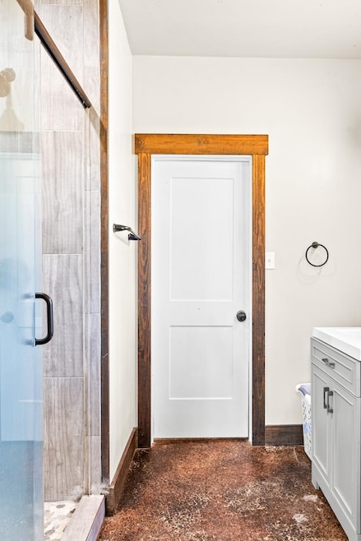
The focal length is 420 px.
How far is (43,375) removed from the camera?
200cm

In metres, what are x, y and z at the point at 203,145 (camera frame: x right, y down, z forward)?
(0.16, -0.84, 2.81)

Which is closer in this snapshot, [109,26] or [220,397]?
[109,26]

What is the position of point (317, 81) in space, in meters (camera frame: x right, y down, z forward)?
(0.93, -1.27, 2.81)

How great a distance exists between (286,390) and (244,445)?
0.47 metres

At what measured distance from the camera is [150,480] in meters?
2.33

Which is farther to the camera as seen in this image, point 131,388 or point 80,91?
point 131,388

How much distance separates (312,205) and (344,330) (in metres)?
0.99

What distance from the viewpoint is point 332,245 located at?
280 centimetres

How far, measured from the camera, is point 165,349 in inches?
115

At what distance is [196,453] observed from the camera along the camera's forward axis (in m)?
2.69

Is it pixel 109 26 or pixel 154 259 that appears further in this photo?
pixel 154 259

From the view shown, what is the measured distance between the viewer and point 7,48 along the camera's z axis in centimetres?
109

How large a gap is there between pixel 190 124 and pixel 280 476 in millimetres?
2281

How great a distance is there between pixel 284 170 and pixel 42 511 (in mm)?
2377

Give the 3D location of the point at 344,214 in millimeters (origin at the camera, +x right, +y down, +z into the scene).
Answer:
(1127, -384, 2807)

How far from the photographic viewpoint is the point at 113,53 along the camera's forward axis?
2203 mm

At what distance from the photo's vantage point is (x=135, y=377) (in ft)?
9.20

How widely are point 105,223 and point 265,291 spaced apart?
1.27m

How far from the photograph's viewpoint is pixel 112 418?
6.81 ft

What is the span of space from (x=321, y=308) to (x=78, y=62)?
2.05 m
